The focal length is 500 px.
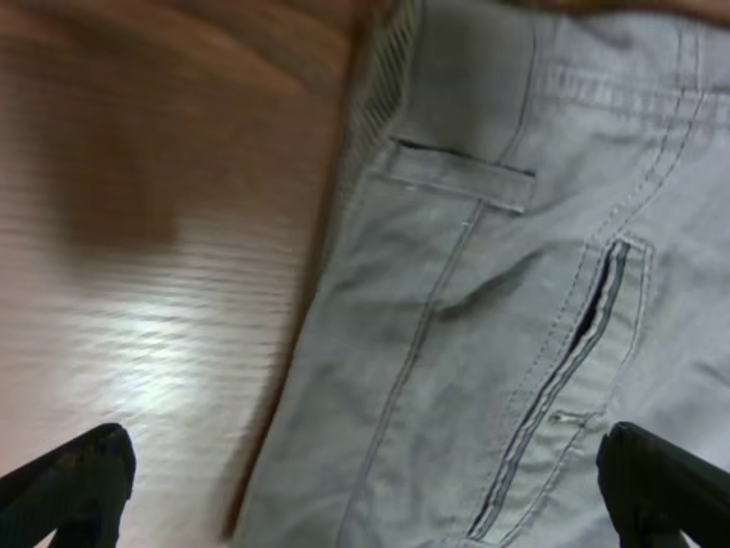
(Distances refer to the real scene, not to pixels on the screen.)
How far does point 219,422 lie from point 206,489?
27 mm

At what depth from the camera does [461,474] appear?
7.61 inches

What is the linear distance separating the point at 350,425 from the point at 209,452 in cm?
5.0

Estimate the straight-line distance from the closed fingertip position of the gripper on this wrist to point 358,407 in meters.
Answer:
0.084

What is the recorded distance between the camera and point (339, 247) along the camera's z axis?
161 mm

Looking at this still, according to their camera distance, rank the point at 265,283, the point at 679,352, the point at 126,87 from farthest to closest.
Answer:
the point at 679,352, the point at 265,283, the point at 126,87

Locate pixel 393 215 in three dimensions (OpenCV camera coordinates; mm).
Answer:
(9, -19, 163)

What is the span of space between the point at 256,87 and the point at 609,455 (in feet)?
0.416

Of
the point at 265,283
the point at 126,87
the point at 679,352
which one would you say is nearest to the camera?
the point at 126,87

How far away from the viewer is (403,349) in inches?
7.01

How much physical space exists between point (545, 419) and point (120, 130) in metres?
0.179

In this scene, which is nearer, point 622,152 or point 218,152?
point 218,152

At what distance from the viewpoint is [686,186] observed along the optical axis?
18.1 cm

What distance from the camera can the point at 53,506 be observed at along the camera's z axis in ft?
0.236

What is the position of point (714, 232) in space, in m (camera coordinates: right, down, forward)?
(0.136, -0.016, 0.190)

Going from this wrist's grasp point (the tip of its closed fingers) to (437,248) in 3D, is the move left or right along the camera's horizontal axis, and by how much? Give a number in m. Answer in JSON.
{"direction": "right", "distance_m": 0.025}

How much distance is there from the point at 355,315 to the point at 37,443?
4.19 inches

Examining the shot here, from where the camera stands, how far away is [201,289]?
15.3 centimetres

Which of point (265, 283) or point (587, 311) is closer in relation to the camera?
point (265, 283)

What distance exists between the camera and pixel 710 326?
0.668 ft

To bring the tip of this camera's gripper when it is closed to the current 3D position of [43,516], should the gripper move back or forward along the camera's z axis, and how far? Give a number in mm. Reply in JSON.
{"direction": "back", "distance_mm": 25}

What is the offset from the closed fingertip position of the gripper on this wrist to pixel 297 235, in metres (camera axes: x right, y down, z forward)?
(-0.021, -0.046, 0.061)

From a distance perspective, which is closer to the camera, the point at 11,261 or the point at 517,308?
the point at 11,261

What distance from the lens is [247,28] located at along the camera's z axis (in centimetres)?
13.6

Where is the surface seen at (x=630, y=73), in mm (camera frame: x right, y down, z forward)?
(89, -67, 164)

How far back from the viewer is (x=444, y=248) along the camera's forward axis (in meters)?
0.170
